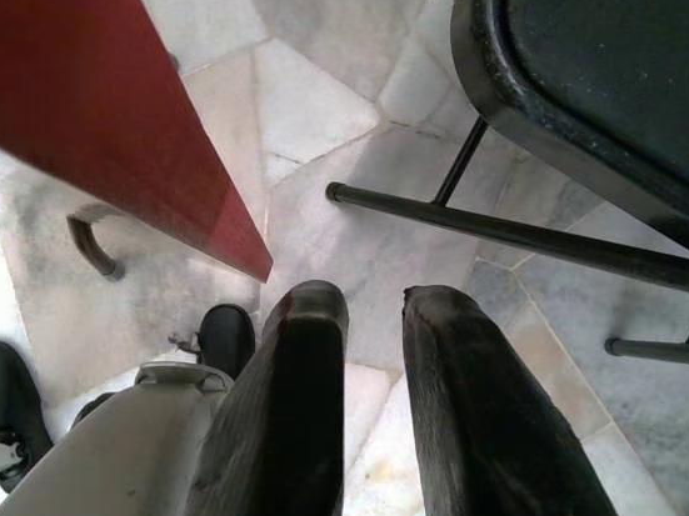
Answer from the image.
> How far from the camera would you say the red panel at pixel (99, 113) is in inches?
2.9
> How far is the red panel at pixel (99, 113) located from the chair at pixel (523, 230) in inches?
12.9
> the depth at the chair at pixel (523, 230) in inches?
14.1
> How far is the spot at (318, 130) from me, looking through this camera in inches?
25.6
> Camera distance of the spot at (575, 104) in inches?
9.6
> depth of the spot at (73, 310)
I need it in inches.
24.5
